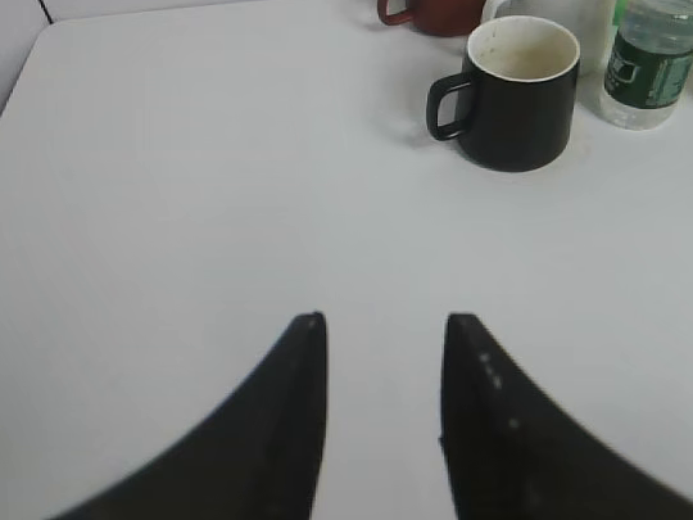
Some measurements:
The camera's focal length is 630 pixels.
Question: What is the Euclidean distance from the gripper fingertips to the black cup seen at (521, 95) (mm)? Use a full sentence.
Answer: The black cup seen at (521, 95) sits 344 mm from the gripper's fingertips.

